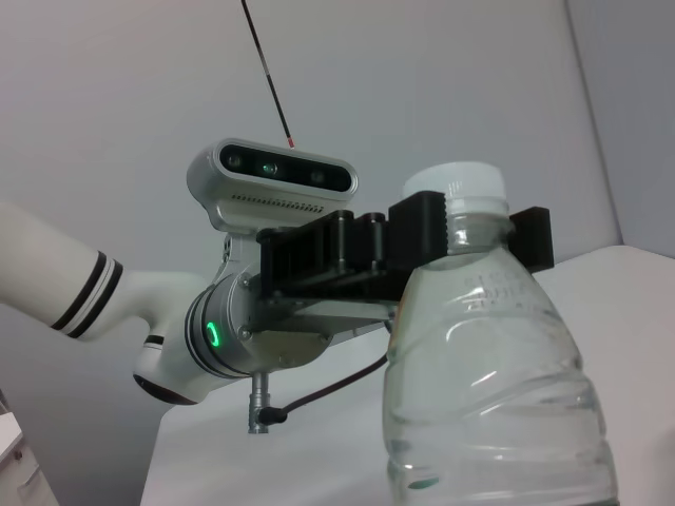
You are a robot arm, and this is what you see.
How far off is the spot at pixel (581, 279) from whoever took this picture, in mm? Approximately 740 mm
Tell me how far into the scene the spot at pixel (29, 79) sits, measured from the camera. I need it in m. Approximately 0.699 m
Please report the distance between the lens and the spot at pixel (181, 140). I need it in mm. Approximately 737 mm
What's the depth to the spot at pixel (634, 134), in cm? Approximately 71.1 cm
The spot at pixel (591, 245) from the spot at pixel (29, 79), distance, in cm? Approximately 69.1 cm
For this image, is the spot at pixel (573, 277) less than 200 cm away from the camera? Yes
